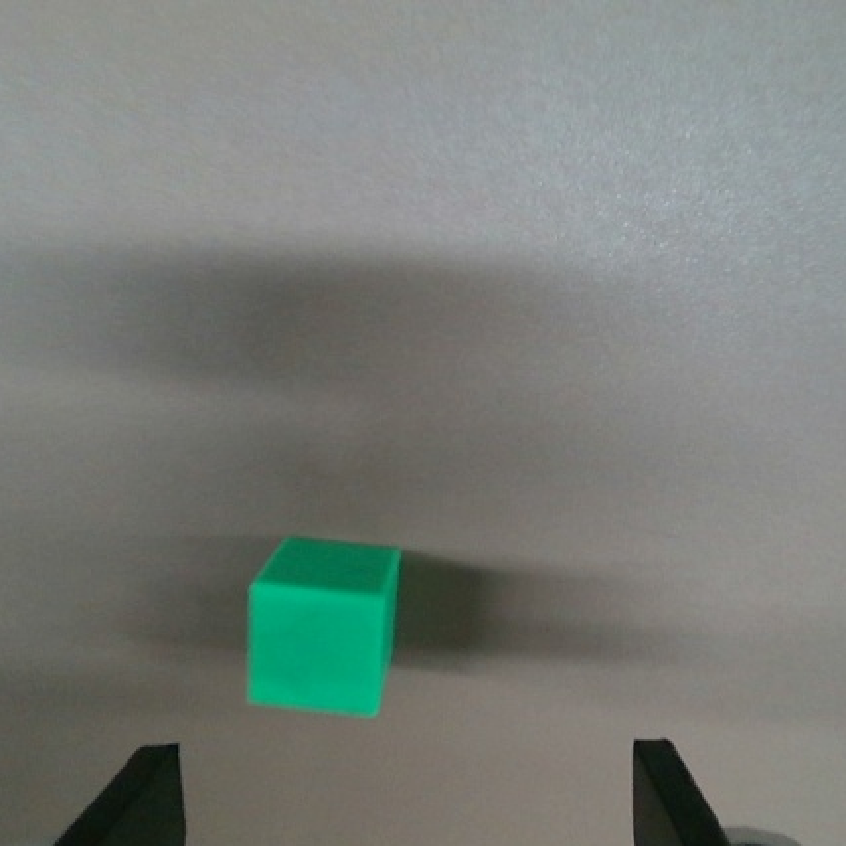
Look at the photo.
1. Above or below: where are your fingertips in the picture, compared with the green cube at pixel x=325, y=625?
Below.
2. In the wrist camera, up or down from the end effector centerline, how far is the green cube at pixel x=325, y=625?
Up 0.018 meters.
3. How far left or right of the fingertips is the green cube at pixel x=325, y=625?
Left 0.023 meters.
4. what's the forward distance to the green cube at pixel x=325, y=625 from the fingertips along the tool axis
0.034 meters.
